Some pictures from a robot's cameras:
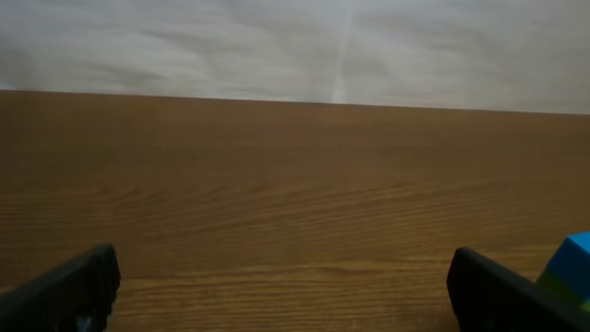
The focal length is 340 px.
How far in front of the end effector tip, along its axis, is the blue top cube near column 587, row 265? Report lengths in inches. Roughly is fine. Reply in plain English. 6 inches in the pointing direction.
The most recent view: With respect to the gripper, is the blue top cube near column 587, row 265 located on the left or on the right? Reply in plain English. Right, judging by the image.
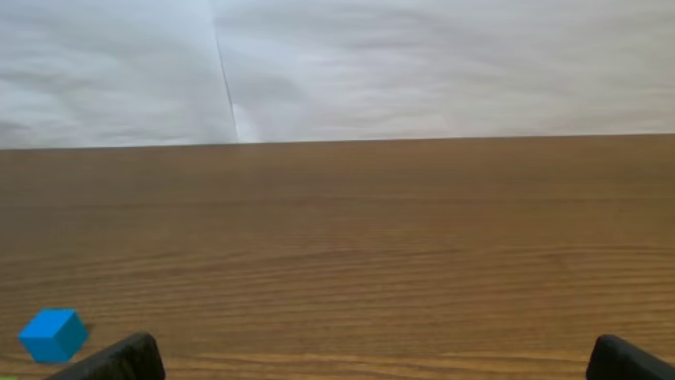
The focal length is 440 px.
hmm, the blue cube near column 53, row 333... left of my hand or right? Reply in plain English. The answer is left.
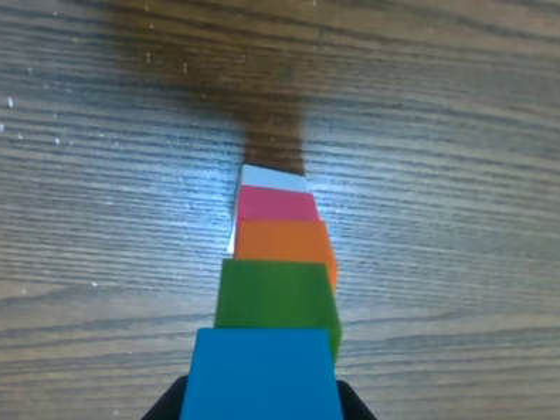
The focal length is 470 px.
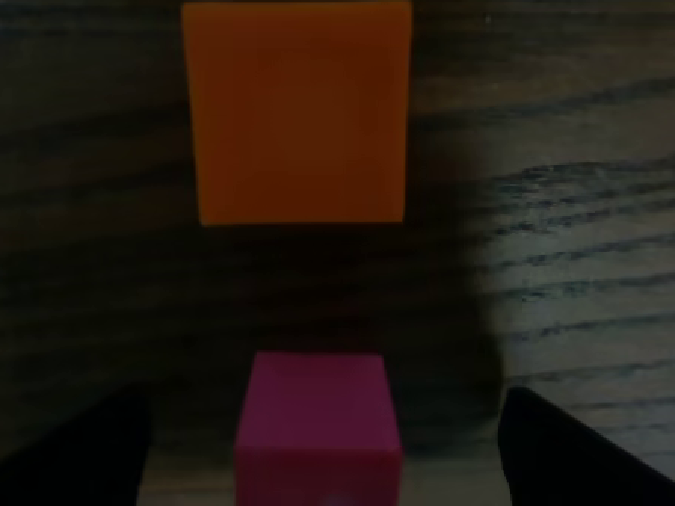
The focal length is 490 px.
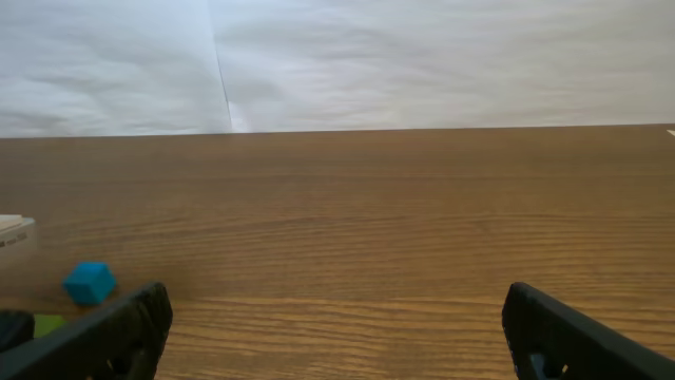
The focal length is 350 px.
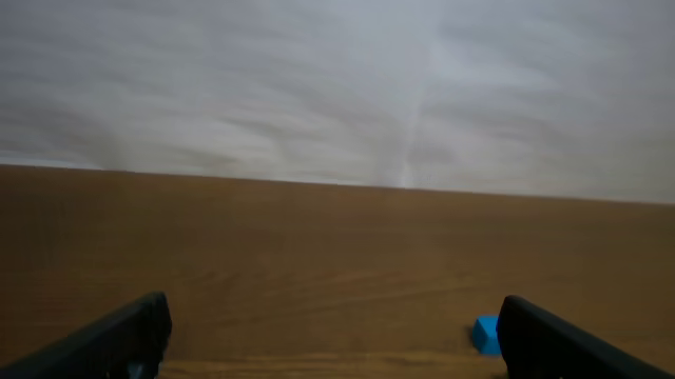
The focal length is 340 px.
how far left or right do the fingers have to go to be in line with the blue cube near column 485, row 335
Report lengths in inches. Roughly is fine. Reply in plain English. 6 inches right, approximately.
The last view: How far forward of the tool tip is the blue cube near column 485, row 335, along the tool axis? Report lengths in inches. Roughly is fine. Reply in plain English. Approximately 7 inches.
